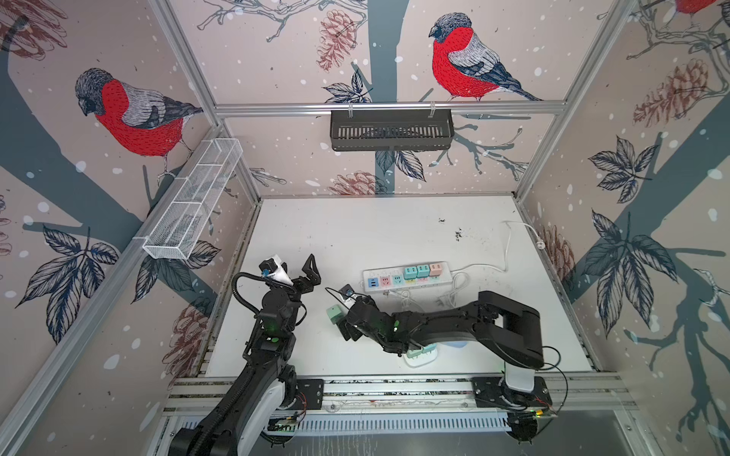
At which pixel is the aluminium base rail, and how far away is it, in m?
(366, 392), 0.765 m
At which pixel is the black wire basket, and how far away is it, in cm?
(351, 130), 95.6 cm
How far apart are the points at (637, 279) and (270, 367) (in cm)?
89.5
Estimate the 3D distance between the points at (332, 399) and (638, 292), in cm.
83.4
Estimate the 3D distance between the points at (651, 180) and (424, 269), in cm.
60.4
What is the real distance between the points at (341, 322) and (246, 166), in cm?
77.5
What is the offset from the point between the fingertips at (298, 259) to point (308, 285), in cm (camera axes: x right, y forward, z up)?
4.7, -7.7, -5.7
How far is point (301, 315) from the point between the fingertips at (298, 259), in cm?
15.9
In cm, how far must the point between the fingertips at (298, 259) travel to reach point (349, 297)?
20.0
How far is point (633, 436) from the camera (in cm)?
69.4
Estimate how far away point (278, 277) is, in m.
0.71
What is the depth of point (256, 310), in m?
0.60
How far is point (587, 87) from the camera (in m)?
0.87
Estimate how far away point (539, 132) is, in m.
1.04
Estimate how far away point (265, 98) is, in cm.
93.4
